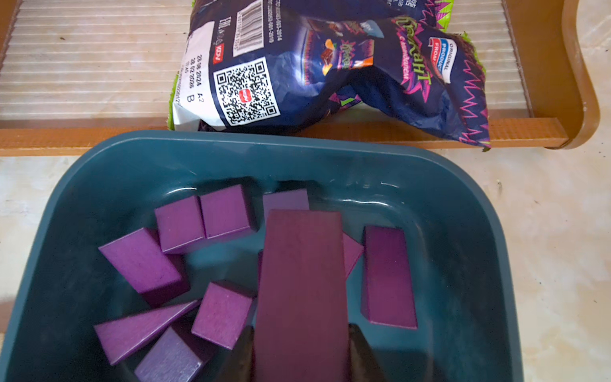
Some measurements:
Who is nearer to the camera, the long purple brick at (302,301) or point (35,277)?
long purple brick at (302,301)
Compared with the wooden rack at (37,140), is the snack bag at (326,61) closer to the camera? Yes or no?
Yes
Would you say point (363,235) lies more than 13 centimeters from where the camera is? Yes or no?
Yes
